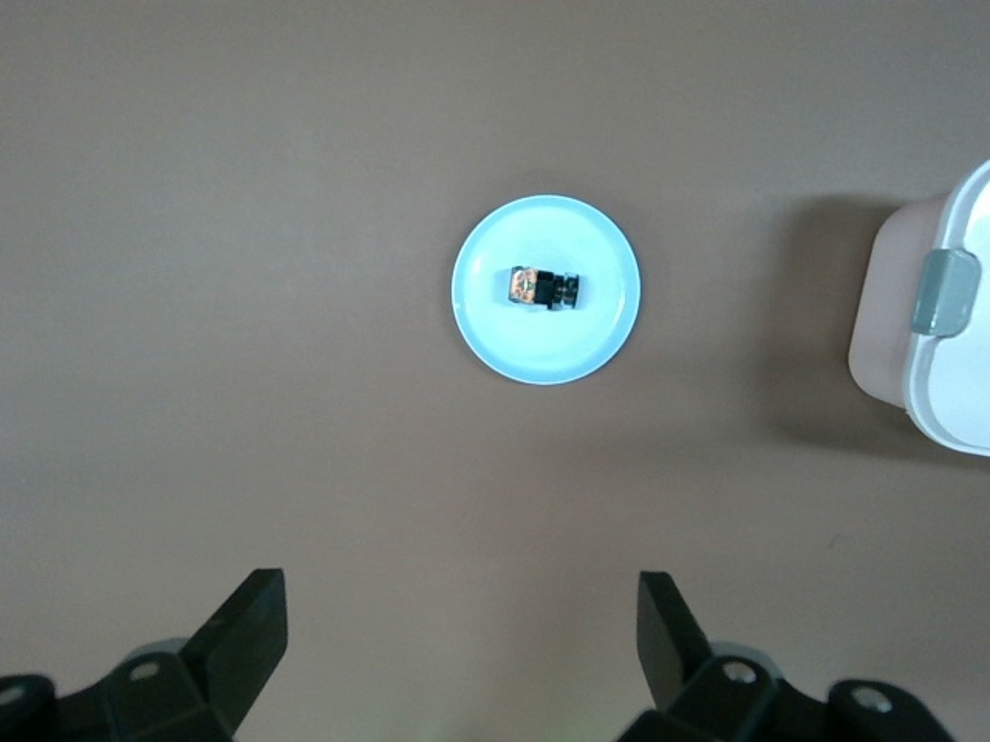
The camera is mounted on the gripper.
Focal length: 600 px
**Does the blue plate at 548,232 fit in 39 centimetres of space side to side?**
yes

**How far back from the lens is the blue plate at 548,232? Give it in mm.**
597 millimetres

